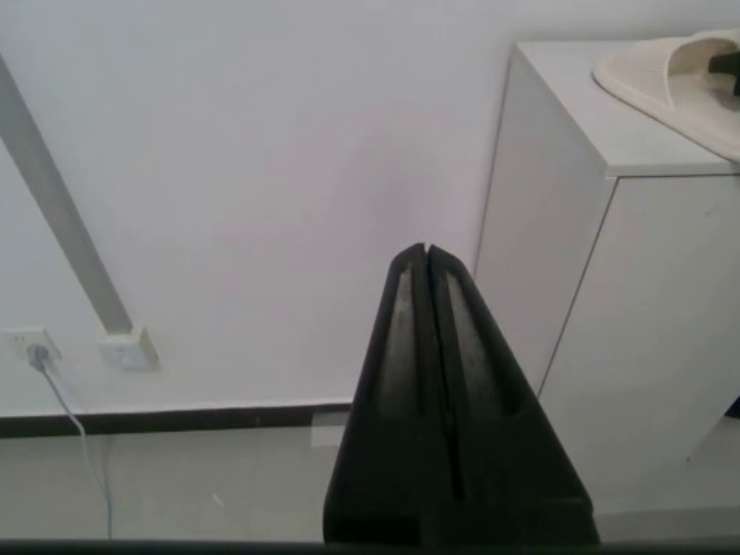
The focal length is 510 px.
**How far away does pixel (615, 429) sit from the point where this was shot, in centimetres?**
64.6 centimetres

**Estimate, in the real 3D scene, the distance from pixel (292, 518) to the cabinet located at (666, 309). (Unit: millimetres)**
845 millimetres

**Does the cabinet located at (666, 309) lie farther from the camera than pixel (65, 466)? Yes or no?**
No

